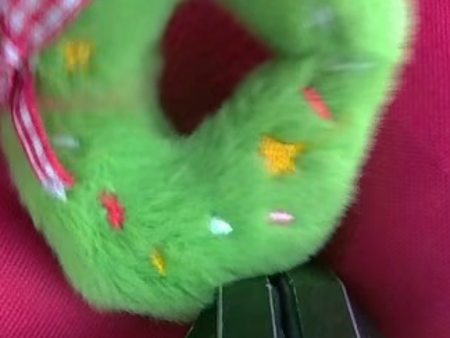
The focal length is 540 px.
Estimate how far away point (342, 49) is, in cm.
7.0
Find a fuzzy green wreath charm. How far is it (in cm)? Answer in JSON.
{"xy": [153, 214], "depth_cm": 7.8}
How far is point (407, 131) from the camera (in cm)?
7.7
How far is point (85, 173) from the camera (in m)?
0.078
